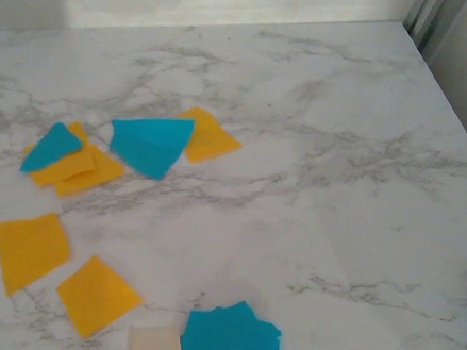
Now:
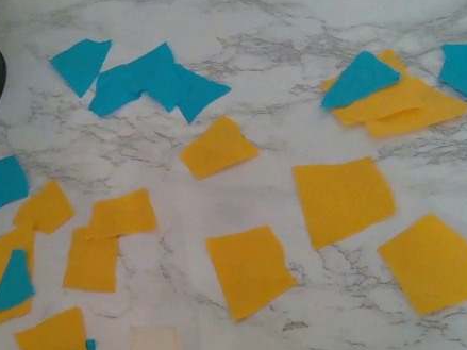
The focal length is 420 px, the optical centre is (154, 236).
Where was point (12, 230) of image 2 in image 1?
out of view
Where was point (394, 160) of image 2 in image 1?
[73, 213]
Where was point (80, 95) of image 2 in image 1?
out of view
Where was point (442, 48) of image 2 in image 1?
[111, 122]
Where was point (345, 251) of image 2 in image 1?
[32, 293]
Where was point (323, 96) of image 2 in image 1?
[24, 160]
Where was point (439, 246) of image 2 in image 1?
[100, 280]
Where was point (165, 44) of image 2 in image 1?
out of view
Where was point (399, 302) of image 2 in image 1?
[69, 330]
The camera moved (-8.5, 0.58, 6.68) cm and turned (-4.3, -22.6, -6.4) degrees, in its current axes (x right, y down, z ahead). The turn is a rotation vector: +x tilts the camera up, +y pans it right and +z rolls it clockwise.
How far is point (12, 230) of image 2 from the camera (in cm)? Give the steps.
Match in image 1: out of view, so can't triangulate
Estimated depth ≈ 34.7 cm
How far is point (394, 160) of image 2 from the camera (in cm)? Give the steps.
Match in image 1: (73, 213)
Lens distortion: small
With the camera's turn undone = (73, 213) rotated by (4.3, 22.6, 6.4) degrees = (246, 181)
Disparity in x = 246 - 394 = -148 px
Pixels from centre = 246 - 154 = 92 px
Depth = (focal length × move right - pixels from centre × move ahead) / disparity = (420 × (-8.5) - 92 × 6.68) / (-148) = (-3570 - 614.56) / (-148) = -4184.56 / (-148) = 28.3 cm
